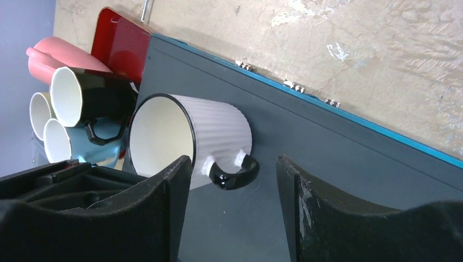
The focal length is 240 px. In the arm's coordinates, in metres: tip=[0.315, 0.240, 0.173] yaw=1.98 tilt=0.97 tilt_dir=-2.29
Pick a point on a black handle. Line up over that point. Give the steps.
Black handle: pixel (229, 181)
Where the gripper would land: (292, 144)
Gap right in the picture ≈ -0.019 m
Gap up in the picture ≈ -0.021 m
Picture right, in the arm's axes = (cos(yaw), sin(yaw)) = (cos(1.98), sin(1.98)) = (-0.398, 0.917)
Picture up, in the arm's axes = (-sin(yaw), cos(yaw)) = (-0.917, -0.398)
Move = gap right * picture right + gap up * picture up = -0.019 * (-0.398, 0.917) + (-0.021) * (-0.917, -0.398) = (0.027, -0.009) m
Goal = tip + move = (0.315, 0.240) + (0.027, -0.009) = (0.342, 0.231) m
Length of the move = sqrt(0.027^2 + (-0.009)^2) = 0.028 m
Lined up to begin with (within 0.02 m)? 0.028 >= 0.02, so no
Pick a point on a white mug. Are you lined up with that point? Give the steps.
White mug: pixel (195, 127)
Where the gripper would land: (292, 144)
Gap right in the picture ≈ -0.045 m
Gap up in the picture ≈ 0.019 m
Picture right, in the arm's axes = (cos(yaw), sin(yaw)) = (cos(1.98), sin(1.98)) = (-0.398, 0.917)
Picture up, in the arm's axes = (-sin(yaw), cos(yaw)) = (-0.917, -0.398)
Move = gap right * picture right + gap up * picture up = -0.045 * (-0.398, 0.917) + 0.019 * (-0.917, -0.398) = (0.000, -0.049) m
Goal = tip + move = (0.315, 0.240) + (0.000, -0.049) = (0.315, 0.191) m
Length of the move = sqrt(0.000^2 + (-0.049)^2) = 0.049 m
Lined up (within 0.02 m)? 0.049 >= 0.02, so no
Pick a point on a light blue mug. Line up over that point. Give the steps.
Light blue mug: pixel (68, 144)
Where the gripper would land: (292, 144)
Gap right in the picture ≈ -0.320 m
Gap up in the picture ≈ -0.013 m
Picture right, in the arm's axes = (cos(yaw), sin(yaw)) = (cos(1.98), sin(1.98)) = (-0.398, 0.917)
Picture up, in the arm's axes = (-sin(yaw), cos(yaw)) = (-0.917, -0.398)
Move = gap right * picture right + gap up * picture up = -0.320 * (-0.398, 0.917) + (-0.013) * (-0.917, -0.398) = (0.139, -0.288) m
Goal = tip + move = (0.315, 0.240) + (0.139, -0.288) = (0.454, -0.048) m
Length of the move = sqrt(0.139^2 + (-0.288)^2) = 0.320 m
Lined up to begin with (within 0.02 m)? 0.320 >= 0.02, so no
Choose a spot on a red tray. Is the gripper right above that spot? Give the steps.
Red tray: pixel (121, 40)
Where the gripper would land: (292, 144)
Gap right in the picture ≈ -0.325 m
Gap up in the picture ≈ 0.168 m
Picture right, in the arm's axes = (cos(yaw), sin(yaw)) = (cos(1.98), sin(1.98)) = (-0.398, 0.917)
Picture up, in the arm's axes = (-sin(yaw), cos(yaw)) = (-0.917, -0.398)
Move = gap right * picture right + gap up * picture up = -0.325 * (-0.398, 0.917) + 0.168 * (-0.917, -0.398) = (-0.025, -0.365) m
Goal = tip + move = (0.315, 0.240) + (-0.025, -0.365) = (0.290, -0.125) m
Length of the move = sqrt((-0.025)^2 + (-0.365)^2) = 0.366 m
Lined up (within 0.02 m)? 0.366 >= 0.02, so no
